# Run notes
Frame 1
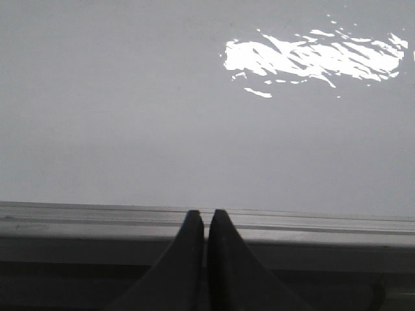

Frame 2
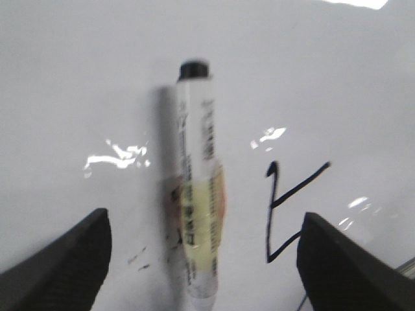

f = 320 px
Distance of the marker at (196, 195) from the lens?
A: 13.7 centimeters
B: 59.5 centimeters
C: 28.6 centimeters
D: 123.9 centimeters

A

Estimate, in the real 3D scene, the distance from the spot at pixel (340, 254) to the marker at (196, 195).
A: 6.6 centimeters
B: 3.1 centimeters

A

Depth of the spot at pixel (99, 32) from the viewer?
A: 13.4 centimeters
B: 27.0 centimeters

A

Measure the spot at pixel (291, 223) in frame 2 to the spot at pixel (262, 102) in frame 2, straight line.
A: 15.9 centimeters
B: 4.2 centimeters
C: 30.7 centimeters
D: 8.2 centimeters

D

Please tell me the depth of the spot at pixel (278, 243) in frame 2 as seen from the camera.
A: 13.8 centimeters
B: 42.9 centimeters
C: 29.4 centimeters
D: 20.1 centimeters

D

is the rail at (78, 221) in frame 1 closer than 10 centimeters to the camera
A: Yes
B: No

B

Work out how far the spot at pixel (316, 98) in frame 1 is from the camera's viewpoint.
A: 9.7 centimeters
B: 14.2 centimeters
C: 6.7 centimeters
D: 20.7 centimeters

D

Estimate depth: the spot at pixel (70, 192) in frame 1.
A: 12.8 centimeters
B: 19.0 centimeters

B

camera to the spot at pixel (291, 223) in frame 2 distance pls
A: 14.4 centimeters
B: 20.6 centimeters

B

